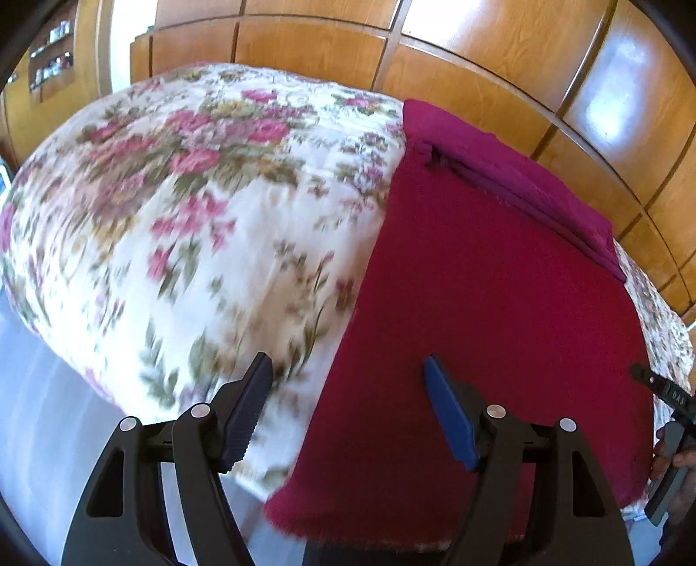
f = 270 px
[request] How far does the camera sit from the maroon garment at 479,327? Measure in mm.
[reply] 148 mm
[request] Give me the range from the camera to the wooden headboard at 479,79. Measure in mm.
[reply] 368 mm
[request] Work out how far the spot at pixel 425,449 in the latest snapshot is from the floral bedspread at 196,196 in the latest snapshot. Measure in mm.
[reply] 196 mm
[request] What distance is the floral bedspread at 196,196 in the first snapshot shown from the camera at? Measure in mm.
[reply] 150 mm
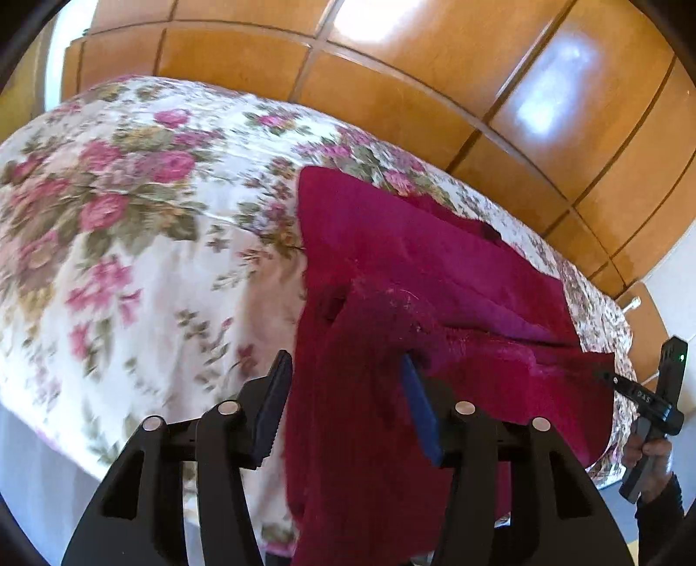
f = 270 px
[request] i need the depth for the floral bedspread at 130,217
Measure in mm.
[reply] 146 mm
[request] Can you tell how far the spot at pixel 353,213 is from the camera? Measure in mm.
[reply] 219 mm
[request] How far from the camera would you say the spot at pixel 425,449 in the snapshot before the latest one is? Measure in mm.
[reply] 102 mm
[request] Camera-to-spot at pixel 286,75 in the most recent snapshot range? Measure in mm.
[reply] 411 mm
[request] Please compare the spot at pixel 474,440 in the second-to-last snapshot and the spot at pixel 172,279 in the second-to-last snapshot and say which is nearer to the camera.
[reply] the spot at pixel 474,440 in the second-to-last snapshot
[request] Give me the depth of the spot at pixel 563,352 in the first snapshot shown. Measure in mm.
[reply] 152 mm
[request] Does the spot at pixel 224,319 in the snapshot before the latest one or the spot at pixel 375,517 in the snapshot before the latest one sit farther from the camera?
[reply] the spot at pixel 224,319 in the snapshot before the latest one
